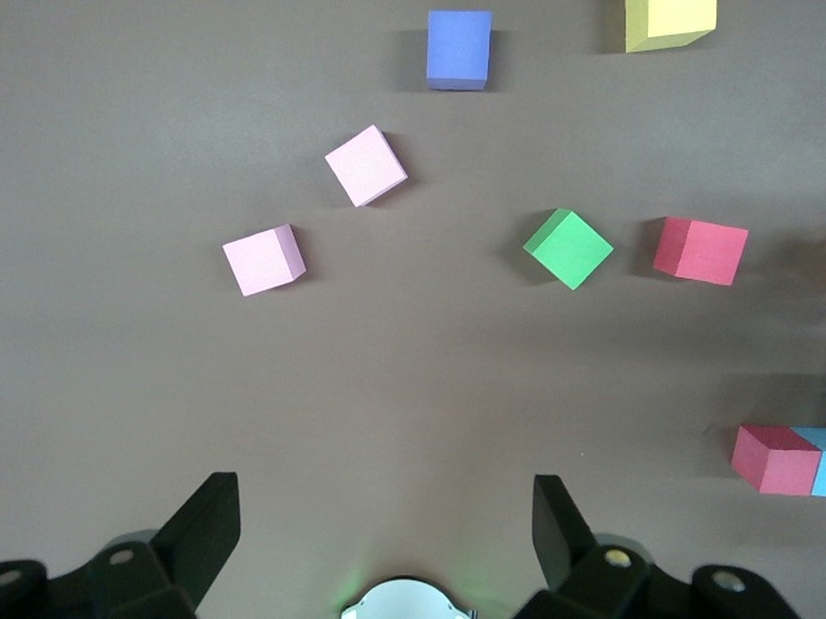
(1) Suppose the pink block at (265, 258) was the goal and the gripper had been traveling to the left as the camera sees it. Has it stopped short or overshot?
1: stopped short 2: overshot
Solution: 1
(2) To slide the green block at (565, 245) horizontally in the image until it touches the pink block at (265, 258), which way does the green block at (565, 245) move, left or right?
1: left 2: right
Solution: 1
